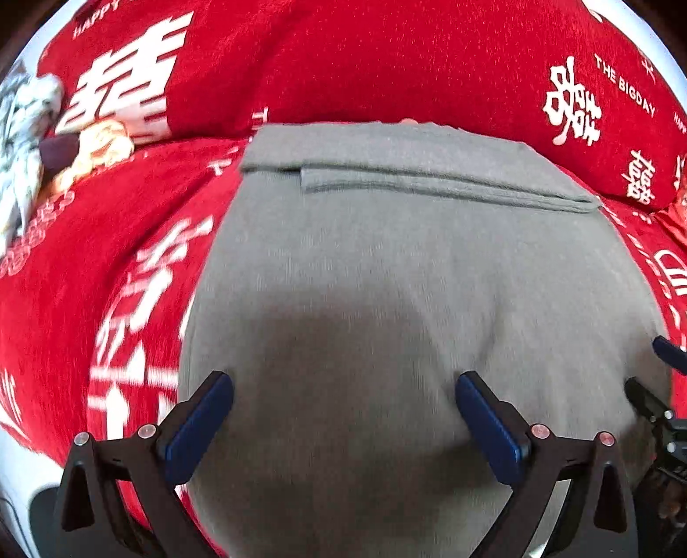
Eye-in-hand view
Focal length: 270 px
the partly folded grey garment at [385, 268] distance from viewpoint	148 mm.
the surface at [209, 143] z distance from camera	383 mm.
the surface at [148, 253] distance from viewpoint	185 mm.
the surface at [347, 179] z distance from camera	198 mm.
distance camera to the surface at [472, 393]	89 mm.
